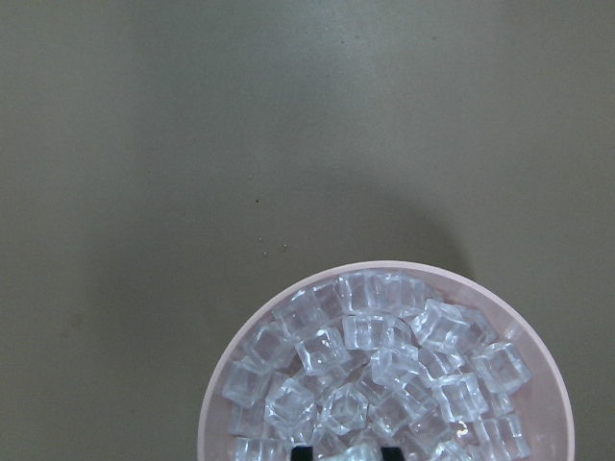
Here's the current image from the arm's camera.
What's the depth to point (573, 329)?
Around 33.3 centimetres.
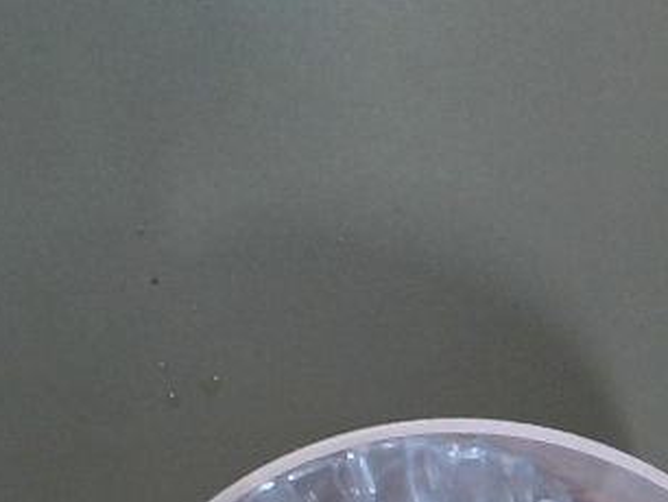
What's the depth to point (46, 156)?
Around 33.4 centimetres.
